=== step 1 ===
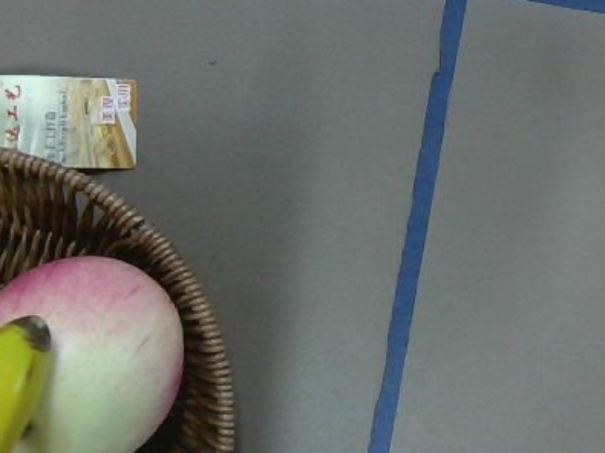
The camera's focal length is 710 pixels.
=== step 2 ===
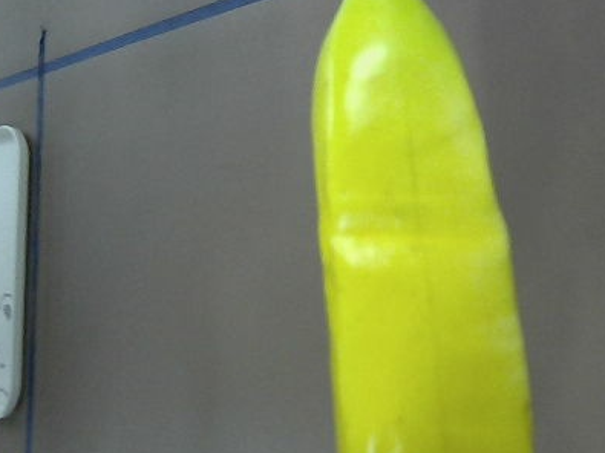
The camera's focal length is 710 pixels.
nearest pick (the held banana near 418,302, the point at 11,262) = held banana near 418,302
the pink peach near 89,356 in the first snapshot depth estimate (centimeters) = 27
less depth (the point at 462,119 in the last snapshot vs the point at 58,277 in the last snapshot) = point at 462,119 in the last snapshot
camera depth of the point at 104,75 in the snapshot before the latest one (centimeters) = 34
